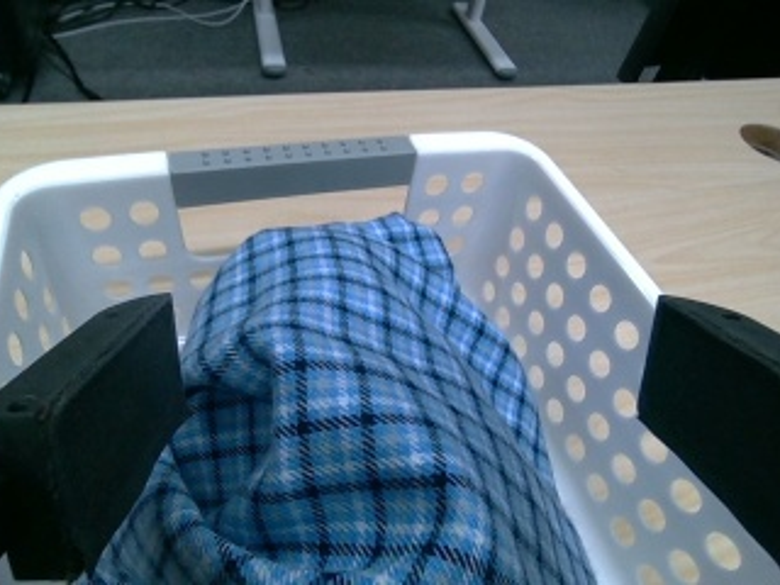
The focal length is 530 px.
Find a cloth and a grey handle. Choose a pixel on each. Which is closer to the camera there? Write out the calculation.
Cloth: at (357, 403), depth ≈ 9.0 cm
Grey handle: at (293, 169), depth ≈ 16.9 cm
Comparison: 9.0 < 16.9
Closer to the camera: cloth
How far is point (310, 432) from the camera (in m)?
0.089
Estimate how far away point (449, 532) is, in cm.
7.8
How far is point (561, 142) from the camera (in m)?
0.335
